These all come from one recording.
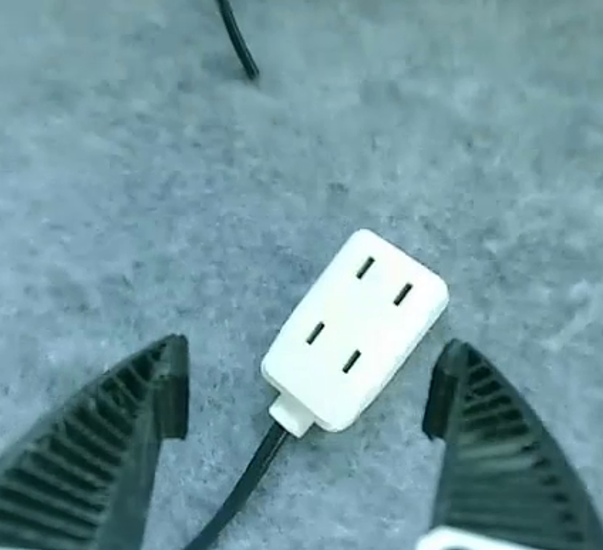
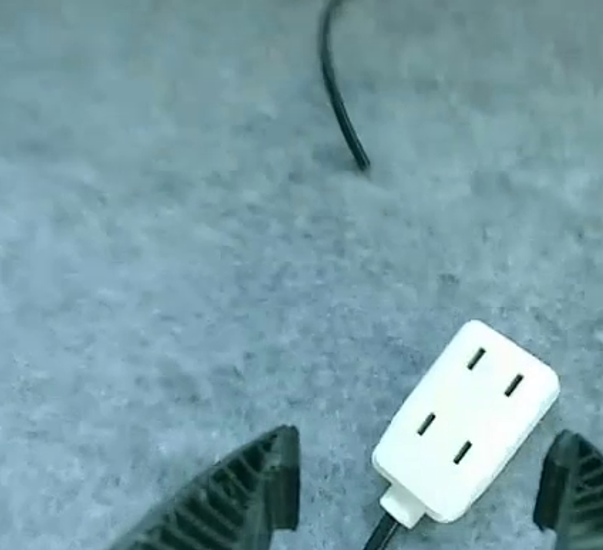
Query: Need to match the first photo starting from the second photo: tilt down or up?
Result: Down.
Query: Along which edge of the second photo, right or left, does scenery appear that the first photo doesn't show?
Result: Left.
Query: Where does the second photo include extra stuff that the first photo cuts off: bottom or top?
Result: Top.
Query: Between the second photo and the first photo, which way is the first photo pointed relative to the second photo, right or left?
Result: Right.
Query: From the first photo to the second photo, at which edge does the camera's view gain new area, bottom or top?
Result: Top.
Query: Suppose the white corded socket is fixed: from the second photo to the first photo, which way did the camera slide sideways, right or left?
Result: Right.
